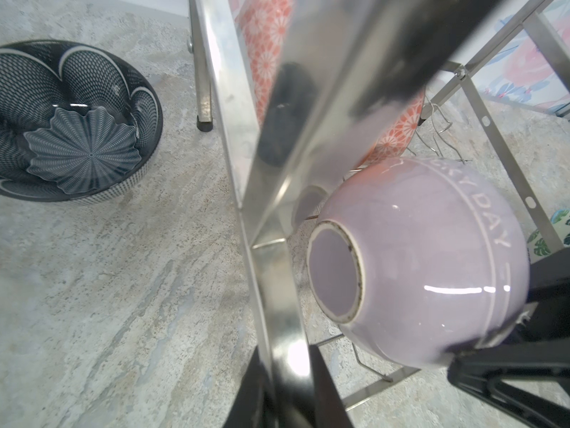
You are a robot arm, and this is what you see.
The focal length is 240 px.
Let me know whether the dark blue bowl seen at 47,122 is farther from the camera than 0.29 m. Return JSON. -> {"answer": false}
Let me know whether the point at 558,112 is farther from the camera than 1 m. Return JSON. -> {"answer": false}
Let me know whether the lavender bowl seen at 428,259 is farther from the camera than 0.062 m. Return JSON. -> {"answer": true}
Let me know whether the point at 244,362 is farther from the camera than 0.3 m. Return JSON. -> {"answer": false}
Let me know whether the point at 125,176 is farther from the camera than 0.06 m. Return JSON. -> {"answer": true}
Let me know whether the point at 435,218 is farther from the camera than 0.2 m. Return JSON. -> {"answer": false}
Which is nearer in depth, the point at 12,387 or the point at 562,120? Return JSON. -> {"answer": "point at 12,387"}
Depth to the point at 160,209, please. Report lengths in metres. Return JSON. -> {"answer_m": 0.213}
